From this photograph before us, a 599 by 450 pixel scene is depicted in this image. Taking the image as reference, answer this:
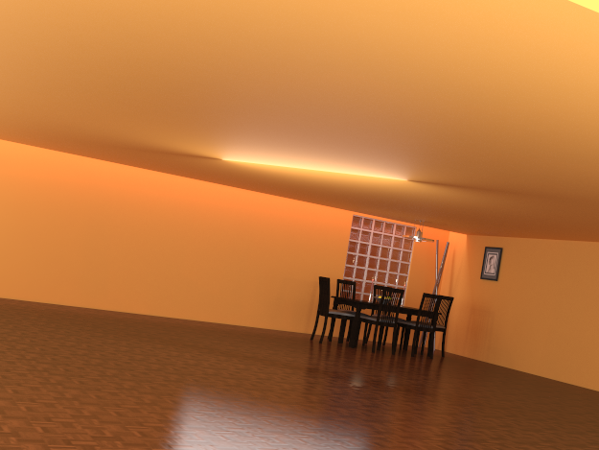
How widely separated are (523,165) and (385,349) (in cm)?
579

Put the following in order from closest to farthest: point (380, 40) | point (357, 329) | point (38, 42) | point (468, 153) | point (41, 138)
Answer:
point (380, 40)
point (38, 42)
point (468, 153)
point (41, 138)
point (357, 329)

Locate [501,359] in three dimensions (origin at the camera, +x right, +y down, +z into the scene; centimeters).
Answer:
(267, 177, 1100)

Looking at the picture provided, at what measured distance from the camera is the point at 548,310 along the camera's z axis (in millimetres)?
10392

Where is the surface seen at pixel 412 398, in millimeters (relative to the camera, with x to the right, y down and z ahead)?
(864, 1326, 6393)

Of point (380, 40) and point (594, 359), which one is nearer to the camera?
point (380, 40)

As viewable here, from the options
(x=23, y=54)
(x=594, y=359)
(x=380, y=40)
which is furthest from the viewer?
(x=594, y=359)

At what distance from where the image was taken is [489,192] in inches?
274

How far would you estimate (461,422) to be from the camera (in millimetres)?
5546

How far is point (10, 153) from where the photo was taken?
982 cm

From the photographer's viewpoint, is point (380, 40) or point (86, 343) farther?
point (86, 343)

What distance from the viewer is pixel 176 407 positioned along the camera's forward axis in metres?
4.59

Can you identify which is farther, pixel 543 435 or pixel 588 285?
pixel 588 285

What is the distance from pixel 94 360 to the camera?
5.93 metres

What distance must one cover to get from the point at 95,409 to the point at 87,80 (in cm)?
190

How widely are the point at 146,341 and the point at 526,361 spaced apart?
5230mm

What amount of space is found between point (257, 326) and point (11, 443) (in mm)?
7910

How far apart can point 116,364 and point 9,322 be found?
1.97 m

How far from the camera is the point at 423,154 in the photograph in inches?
221

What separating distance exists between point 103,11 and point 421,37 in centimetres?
128

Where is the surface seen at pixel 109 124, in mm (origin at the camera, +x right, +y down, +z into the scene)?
(-1450, -766, 6693)

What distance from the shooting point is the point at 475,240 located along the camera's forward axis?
11934mm

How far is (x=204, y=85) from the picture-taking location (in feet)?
15.0
